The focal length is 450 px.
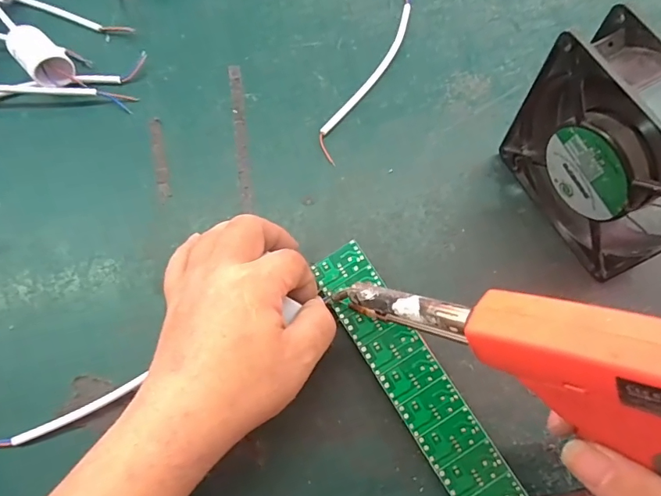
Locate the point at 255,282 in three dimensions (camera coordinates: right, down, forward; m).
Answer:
(-0.037, 0.018, 0.228)

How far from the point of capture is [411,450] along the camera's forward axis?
0.879 ft

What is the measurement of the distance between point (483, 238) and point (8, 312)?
321mm

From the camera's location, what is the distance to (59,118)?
0.356m

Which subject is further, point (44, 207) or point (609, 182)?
point (44, 207)

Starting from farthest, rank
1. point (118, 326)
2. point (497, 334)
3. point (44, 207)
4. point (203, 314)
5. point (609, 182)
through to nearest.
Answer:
point (44, 207)
point (118, 326)
point (609, 182)
point (203, 314)
point (497, 334)

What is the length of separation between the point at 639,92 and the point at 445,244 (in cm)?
14.2

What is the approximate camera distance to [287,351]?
0.743ft

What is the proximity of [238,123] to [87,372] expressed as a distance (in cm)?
20.2

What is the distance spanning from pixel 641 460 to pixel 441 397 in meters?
0.105

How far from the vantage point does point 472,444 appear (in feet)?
0.829

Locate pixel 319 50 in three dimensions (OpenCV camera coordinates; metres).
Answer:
(-0.008, -0.162, 0.380)

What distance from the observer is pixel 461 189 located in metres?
0.333

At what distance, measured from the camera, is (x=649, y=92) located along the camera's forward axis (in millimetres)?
215

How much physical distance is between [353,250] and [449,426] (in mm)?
122

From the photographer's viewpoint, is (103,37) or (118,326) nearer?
(118,326)

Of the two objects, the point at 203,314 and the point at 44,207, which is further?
the point at 44,207

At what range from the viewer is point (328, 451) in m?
0.269

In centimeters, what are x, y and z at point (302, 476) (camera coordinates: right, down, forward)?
(-1.6, 13.5, 26.4)

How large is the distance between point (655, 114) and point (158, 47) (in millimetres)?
352

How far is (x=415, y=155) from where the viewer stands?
0.342 metres

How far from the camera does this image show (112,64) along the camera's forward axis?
1.225ft

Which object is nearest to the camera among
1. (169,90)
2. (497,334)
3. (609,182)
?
(497,334)
